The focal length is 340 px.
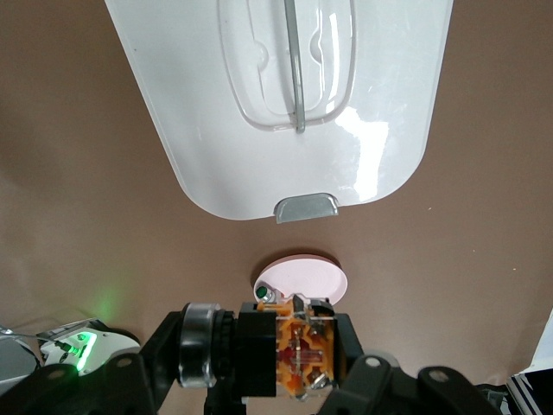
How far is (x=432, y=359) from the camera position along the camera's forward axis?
3.095 ft

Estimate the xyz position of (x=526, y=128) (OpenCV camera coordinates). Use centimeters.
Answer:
(35.7, -11.9, 47.9)

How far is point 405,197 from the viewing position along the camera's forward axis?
548mm

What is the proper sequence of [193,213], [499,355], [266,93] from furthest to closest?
[499,355], [193,213], [266,93]

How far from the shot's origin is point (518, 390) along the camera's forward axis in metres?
1.082

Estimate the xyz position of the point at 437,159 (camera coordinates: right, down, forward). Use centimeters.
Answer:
(23.9, -7.8, 50.4)

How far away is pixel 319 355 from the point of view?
0.424 feet

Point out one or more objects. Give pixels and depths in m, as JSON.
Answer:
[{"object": "switch", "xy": [298, 354], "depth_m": 0.129}]

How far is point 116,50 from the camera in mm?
377

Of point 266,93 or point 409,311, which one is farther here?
point 409,311

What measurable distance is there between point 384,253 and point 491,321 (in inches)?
16.87

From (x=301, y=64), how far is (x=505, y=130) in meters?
0.384

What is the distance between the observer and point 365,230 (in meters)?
0.590

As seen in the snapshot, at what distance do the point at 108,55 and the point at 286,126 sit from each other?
0.246 metres

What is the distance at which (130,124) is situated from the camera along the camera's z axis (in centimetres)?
43.2

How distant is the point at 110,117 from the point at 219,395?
0.402 metres

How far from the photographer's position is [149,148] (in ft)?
1.499

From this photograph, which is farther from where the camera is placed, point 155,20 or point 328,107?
point 328,107
